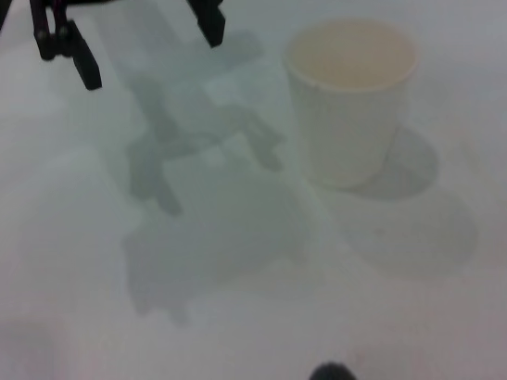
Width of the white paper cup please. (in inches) The white paper cup is roughly 2.4 inches across.
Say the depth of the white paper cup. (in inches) The camera is separated from the white paper cup by 13.2 inches.
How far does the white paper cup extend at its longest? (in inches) From one end to the other, the white paper cup is roughly 3.8 inches.
